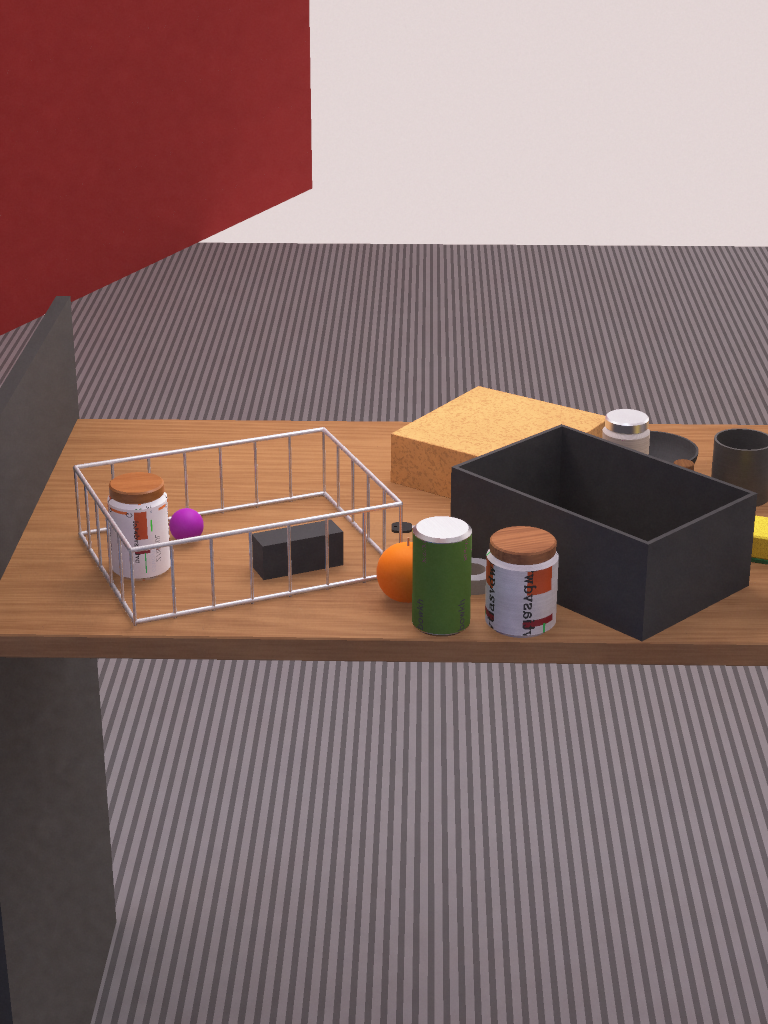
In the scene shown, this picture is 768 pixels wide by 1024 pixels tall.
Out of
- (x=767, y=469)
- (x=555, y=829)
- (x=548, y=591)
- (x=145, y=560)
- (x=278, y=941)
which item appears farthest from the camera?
(x=555, y=829)

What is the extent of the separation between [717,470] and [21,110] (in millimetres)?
3811

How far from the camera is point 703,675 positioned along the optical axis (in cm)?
380.1

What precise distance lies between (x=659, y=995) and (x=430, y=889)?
1.472 feet

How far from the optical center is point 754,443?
2.41 metres

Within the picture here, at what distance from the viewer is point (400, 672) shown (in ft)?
12.51

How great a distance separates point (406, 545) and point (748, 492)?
0.40 meters

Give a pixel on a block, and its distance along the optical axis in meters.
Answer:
[301,549], 2.191 meters

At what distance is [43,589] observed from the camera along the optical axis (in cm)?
216.4

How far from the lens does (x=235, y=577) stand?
2193 millimetres

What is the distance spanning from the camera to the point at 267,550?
2.17 meters

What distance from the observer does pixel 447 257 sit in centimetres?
654.8

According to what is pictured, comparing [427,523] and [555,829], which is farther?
[555,829]

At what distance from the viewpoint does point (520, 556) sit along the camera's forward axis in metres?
2.01

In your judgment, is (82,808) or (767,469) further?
(82,808)

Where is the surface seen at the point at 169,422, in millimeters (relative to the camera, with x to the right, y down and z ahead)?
(-310, -129, 2650)

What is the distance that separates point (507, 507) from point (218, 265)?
4.46m

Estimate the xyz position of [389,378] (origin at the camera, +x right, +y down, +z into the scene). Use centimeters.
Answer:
(1.6, -39.5, 541.5)
